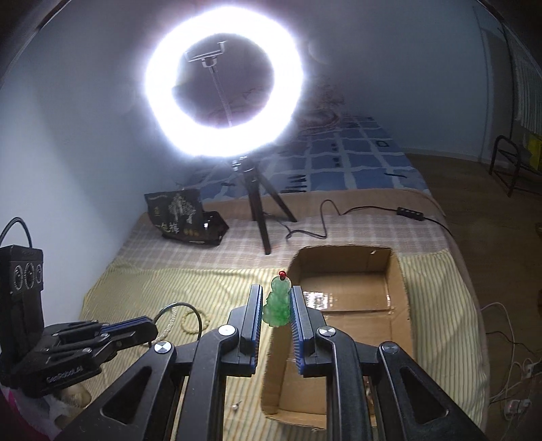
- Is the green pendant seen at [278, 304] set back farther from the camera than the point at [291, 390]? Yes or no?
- No
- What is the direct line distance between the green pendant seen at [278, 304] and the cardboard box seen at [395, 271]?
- 25.1 cm
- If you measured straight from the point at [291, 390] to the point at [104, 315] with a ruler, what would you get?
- 50.8 cm
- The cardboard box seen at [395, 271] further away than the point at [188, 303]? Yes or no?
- No
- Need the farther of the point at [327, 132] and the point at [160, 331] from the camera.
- The point at [327, 132]
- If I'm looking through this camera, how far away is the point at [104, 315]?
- 39.5 cm
